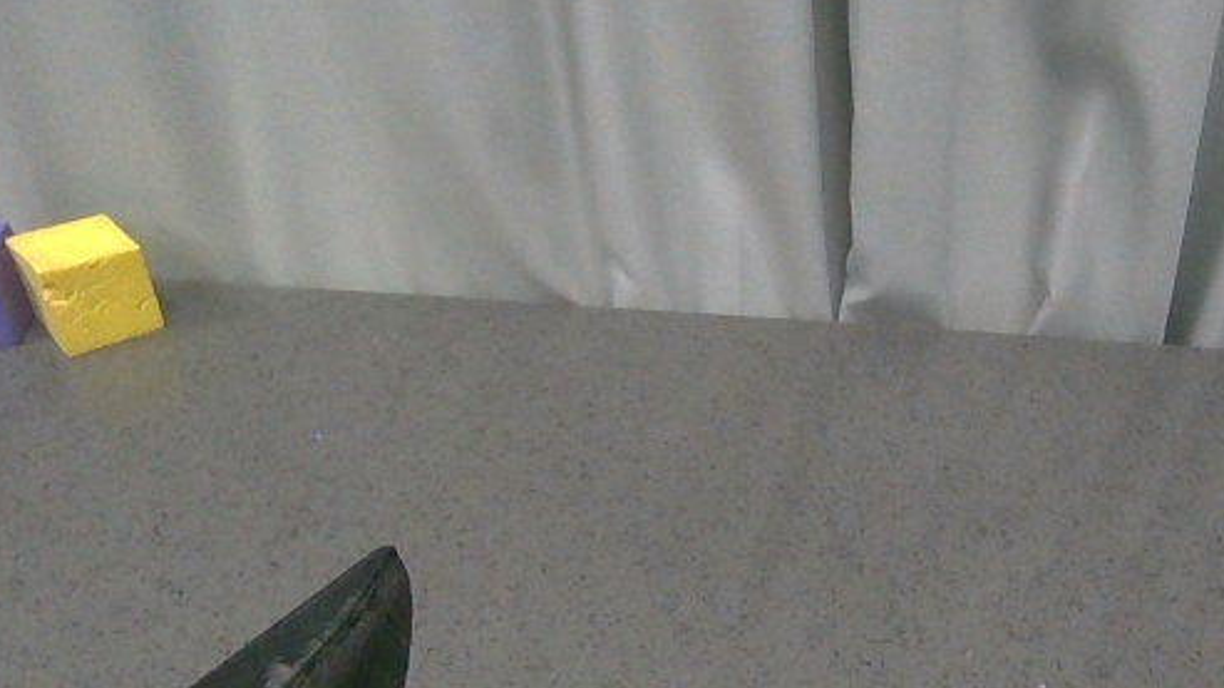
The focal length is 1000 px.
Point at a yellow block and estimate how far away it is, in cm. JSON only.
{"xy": [85, 271], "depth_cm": 58.5}
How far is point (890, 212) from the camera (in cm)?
62.9
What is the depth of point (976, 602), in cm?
47.3
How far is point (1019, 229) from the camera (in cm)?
64.9
